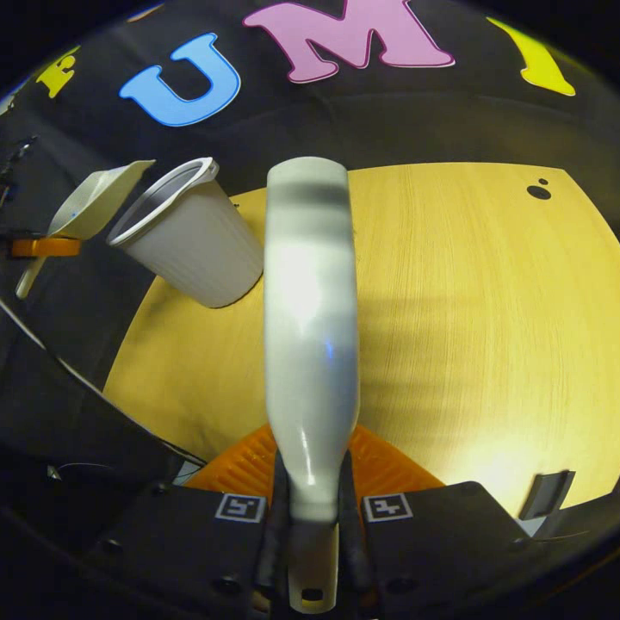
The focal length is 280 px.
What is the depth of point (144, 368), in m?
0.49
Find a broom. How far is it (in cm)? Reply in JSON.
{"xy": [309, 327], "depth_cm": 9.8}
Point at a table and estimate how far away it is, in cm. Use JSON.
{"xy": [483, 327], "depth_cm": 28.1}
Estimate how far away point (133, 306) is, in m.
0.69
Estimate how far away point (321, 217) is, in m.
0.10
